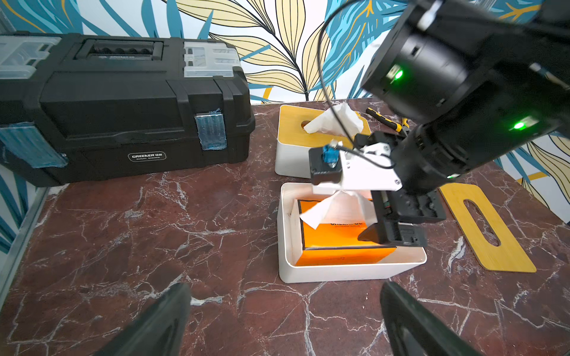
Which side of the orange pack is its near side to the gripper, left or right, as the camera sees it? Left
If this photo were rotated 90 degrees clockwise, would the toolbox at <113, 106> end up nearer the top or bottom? Top
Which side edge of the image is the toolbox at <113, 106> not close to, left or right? Right
